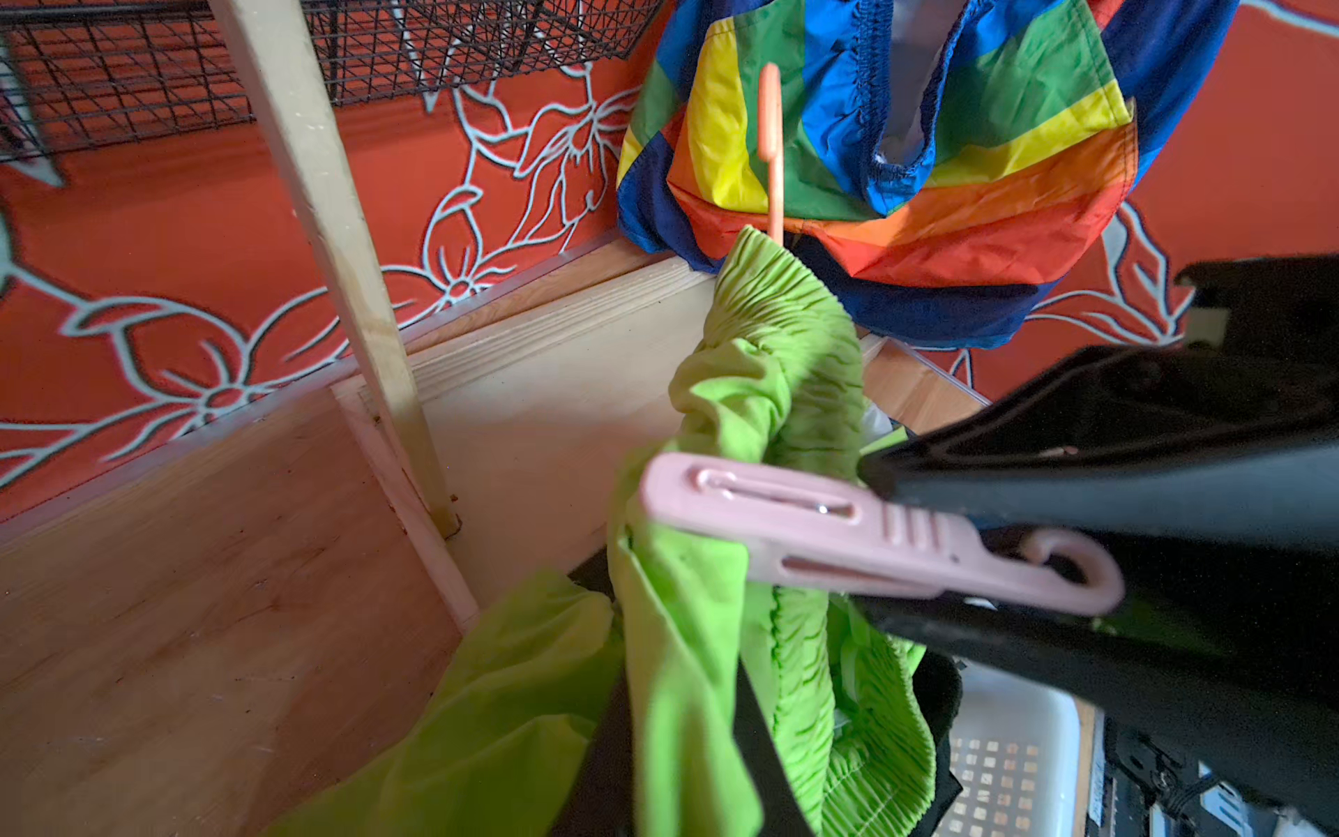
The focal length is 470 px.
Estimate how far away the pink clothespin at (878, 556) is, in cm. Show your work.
True size ≈ 1.9 cm
Edge pixels: (871, 595), (889, 503)
Apparent size = √((889 - 871)² + (595 - 503)²) = 94 px
Distance from the camera = focal length · true size / apparent size = 470 · 1.9 / 94 = 9.5 cm
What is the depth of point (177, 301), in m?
0.344
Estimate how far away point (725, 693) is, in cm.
7.8
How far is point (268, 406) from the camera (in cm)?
42.3
